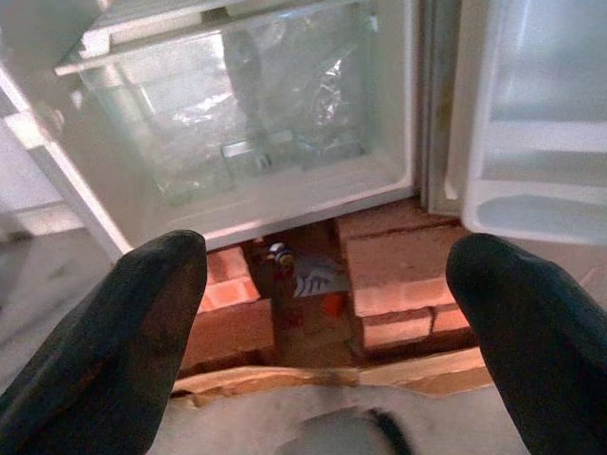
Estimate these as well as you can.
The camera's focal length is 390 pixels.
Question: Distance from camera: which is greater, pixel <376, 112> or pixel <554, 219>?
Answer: pixel <376, 112>

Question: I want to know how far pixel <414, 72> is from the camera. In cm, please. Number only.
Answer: 42.8

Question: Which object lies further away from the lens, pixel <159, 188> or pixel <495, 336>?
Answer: pixel <159, 188>

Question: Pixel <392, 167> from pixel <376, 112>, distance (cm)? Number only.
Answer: 8.3

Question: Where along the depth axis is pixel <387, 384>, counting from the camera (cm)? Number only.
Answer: 56.5

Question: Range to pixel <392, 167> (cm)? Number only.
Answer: 54.6

